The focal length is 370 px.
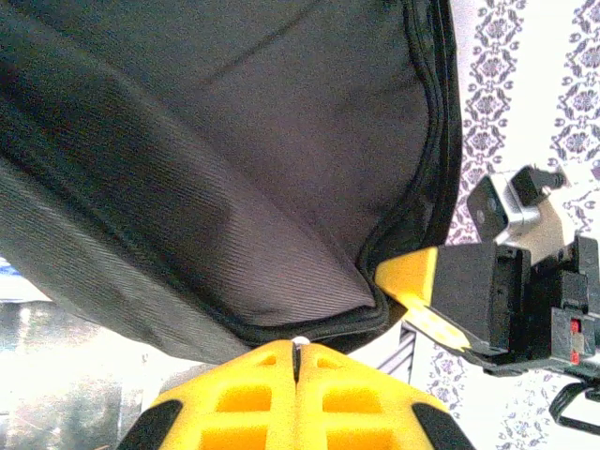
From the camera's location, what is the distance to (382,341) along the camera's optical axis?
61.5 cm

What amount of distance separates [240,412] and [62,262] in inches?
3.67

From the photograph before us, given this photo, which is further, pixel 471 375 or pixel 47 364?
pixel 471 375

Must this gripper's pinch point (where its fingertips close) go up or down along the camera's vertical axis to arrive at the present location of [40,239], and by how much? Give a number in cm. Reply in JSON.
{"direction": "up", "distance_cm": 3.1}

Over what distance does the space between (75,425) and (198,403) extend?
22.4 centimetres

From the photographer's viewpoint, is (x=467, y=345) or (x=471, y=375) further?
(x=471, y=375)

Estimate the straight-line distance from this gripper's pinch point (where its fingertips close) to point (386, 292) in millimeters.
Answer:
142

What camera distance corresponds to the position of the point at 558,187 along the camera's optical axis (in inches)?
8.84

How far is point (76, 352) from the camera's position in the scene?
222 millimetres

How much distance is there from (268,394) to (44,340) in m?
0.196

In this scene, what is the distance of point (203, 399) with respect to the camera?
0.065 metres

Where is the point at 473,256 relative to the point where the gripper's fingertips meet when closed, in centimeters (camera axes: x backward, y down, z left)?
(-11.2, -1.8, -10.0)

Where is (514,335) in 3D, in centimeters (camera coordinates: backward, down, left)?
(-19.9, 5.8, -12.0)

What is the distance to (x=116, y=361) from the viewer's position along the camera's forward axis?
24.2 cm

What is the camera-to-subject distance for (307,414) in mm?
61

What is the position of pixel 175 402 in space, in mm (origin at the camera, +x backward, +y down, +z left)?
(-64, 30, 20)

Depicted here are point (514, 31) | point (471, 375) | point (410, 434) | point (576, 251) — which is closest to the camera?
point (410, 434)

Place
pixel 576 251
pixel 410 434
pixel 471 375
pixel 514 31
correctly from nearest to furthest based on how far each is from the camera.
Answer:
1. pixel 410 434
2. pixel 576 251
3. pixel 514 31
4. pixel 471 375

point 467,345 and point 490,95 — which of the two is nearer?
point 467,345

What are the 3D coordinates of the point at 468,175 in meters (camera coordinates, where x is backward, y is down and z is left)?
(-0.641, -0.091, -0.305)

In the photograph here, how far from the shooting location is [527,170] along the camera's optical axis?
228 millimetres

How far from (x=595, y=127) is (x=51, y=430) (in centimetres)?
70.8

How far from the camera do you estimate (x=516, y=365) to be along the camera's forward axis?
0.656ft

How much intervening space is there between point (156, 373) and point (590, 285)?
11.28 inches

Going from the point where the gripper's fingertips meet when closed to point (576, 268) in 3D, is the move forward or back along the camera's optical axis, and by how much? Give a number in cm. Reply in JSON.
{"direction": "forward", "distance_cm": 9.8}

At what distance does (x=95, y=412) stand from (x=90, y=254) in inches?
6.77

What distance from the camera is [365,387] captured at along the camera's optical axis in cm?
7.1
